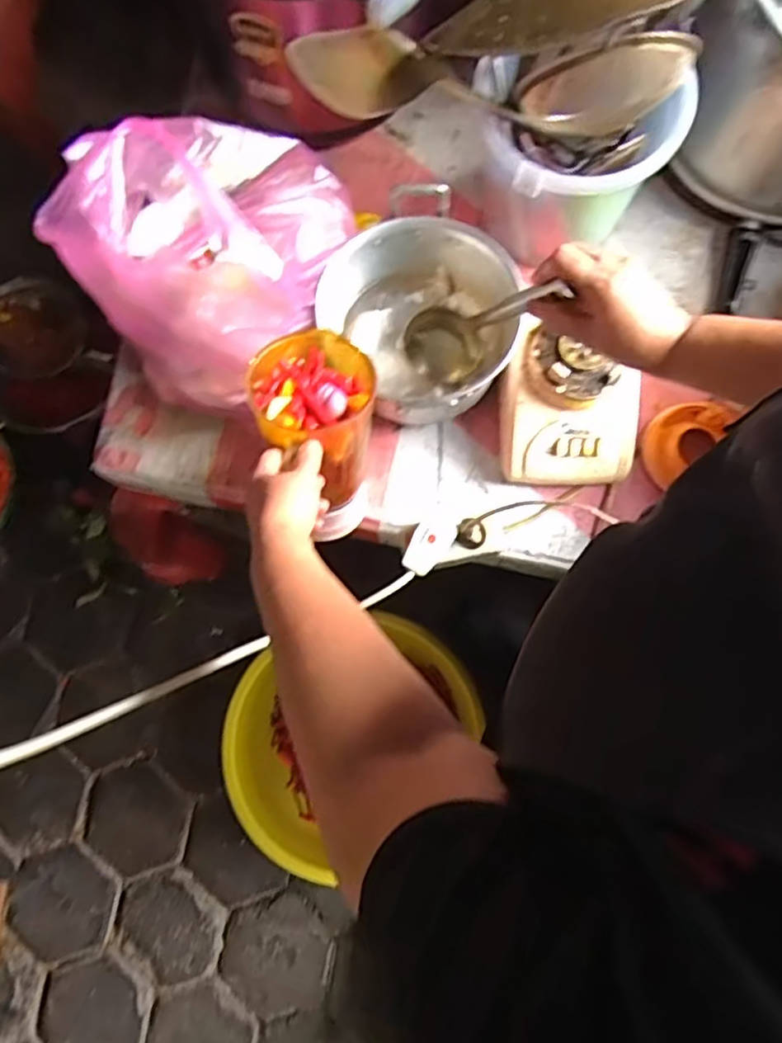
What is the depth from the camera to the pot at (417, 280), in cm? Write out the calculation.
Edges: (417, 215), (417, 426)
Actual span across the view ≈ 24.2 cm
Apparent span = 426 - 215 = 211 px
Focal length ≈ 630 px
Distance from the camera = focal length * actual span / apparent span = 630 * 24.2 / 211 = 72.3 cm
